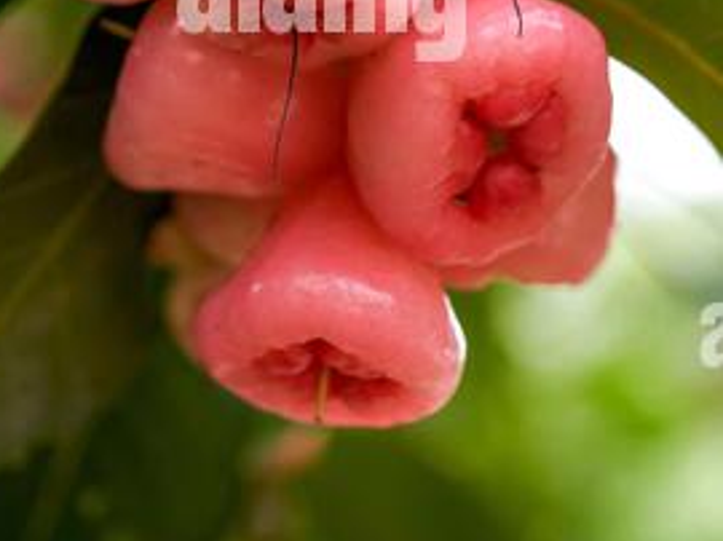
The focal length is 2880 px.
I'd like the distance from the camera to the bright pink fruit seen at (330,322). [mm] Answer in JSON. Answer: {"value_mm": 492}
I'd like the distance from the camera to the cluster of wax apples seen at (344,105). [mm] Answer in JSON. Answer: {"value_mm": 511}
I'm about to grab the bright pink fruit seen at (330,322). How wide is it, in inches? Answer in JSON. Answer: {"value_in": 1.7}
